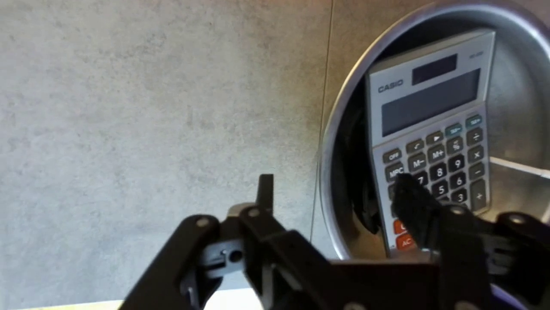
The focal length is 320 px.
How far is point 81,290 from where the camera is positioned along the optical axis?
221mm

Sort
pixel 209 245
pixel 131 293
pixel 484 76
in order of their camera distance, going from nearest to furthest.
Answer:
pixel 131 293, pixel 209 245, pixel 484 76

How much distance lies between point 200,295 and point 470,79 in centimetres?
21.2

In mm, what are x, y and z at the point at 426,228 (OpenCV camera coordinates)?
(63, 30, 133)

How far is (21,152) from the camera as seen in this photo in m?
0.197

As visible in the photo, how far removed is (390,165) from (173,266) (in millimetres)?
164

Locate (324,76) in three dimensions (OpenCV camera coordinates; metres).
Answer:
(0.036, -0.062, 0.243)

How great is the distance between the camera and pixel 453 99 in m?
0.215

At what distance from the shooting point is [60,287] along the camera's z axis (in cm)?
21.7

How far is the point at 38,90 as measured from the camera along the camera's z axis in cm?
19.4

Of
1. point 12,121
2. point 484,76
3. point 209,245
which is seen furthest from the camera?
point 484,76

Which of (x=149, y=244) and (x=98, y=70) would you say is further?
(x=149, y=244)

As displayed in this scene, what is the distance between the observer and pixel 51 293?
21.6 centimetres

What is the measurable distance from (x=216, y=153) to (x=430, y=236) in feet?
0.495

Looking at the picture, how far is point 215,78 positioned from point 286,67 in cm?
5.3

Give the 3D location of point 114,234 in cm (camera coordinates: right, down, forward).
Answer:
(-11.4, 5.4, 22.0)

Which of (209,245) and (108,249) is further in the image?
(108,249)

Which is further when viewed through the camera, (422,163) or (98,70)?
(422,163)

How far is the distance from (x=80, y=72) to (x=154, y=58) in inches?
1.80

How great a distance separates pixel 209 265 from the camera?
0.367 ft

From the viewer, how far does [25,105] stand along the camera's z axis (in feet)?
0.634

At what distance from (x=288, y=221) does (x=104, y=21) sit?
0.621 feet

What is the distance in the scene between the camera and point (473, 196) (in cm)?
24.6
